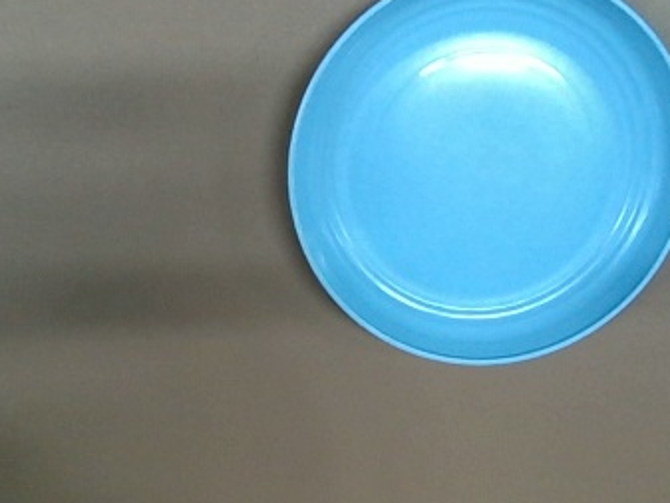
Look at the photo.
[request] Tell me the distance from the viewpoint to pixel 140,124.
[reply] approx. 38.9 cm
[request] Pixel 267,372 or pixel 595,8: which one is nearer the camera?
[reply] pixel 595,8
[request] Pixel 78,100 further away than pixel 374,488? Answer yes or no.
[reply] no
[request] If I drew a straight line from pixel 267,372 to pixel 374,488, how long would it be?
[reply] approx. 9.7 cm
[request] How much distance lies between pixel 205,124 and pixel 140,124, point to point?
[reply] approx. 3.3 cm
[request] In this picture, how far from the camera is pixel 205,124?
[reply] approx. 38.9 cm
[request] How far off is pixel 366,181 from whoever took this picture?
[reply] approx. 39.0 cm
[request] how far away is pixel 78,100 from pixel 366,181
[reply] approx. 14.9 cm
